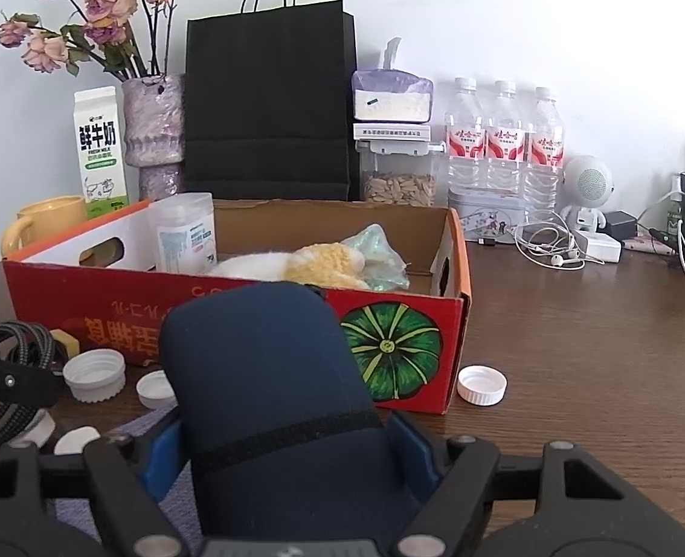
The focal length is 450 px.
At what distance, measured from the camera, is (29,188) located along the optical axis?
855mm

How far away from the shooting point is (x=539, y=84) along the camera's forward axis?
0.620m

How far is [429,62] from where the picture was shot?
64.3 cm

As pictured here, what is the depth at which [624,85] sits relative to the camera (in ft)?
1.920

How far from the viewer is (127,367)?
27.2 cm

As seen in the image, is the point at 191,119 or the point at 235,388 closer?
the point at 235,388

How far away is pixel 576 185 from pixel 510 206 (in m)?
0.144

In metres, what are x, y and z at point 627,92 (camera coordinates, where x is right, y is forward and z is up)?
(0.479, 0.588, 0.312)

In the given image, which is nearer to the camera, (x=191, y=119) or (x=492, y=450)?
(x=492, y=450)

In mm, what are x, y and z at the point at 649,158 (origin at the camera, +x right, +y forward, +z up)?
(527, 616, 211)

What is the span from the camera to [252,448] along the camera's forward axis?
4.39 inches

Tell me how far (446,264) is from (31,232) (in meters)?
0.462

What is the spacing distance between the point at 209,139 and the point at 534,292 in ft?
1.648

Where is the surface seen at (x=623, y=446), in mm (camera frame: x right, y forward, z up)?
(165, 208, -91)

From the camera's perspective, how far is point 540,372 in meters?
0.283

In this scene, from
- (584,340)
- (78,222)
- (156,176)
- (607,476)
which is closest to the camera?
(607,476)

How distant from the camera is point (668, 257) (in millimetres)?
587

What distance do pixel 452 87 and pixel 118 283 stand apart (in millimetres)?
591

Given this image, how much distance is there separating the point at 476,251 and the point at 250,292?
1.465 feet

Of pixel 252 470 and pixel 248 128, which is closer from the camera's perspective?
pixel 252 470

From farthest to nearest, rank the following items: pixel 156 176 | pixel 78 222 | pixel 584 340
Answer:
pixel 156 176 → pixel 78 222 → pixel 584 340

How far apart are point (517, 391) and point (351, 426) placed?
182 mm

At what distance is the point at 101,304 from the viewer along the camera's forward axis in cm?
26.0
